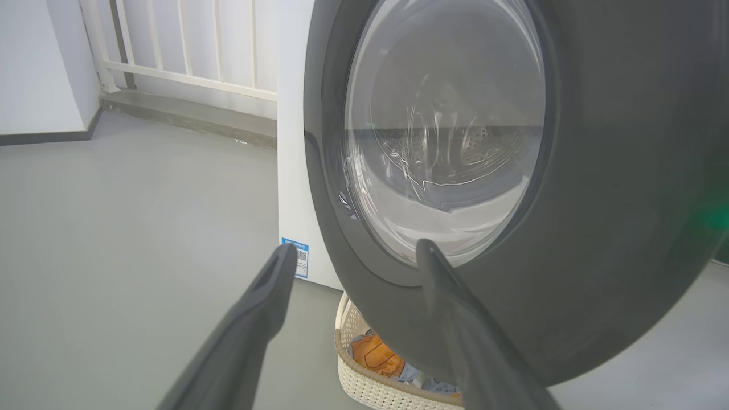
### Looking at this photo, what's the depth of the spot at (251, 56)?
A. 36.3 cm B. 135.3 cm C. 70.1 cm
B

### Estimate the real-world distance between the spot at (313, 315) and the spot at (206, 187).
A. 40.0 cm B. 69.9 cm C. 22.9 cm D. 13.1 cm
B

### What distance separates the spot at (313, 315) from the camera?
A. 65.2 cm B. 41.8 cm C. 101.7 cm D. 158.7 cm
A

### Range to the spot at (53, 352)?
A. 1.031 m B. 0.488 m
B

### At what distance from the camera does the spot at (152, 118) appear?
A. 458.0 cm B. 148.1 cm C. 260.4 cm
B

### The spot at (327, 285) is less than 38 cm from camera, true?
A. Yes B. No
B

